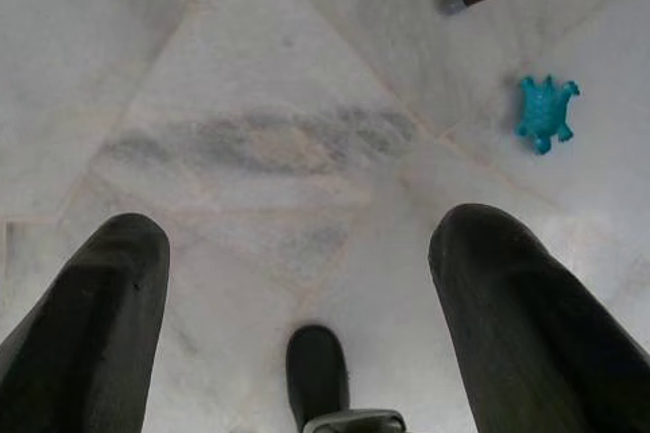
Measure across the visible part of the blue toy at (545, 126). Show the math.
True span ~ 9.1 cm
Edge pixels: (542, 154), (551, 78)
Span in pixels = sqrt((551 - 542)**2 + (154 - 78)**2) = 77 px
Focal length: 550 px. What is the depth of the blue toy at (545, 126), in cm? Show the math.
Depth = focal length * true span / span in pixels = 550 * 9.1 / 77 = 65.0 cm
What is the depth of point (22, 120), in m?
0.686
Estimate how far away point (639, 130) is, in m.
0.646
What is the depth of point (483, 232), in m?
0.089
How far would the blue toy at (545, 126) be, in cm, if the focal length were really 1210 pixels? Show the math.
Depth = focal length * true span / span in pixels = 1210 * 9.1 / 77 = 143.0 cm
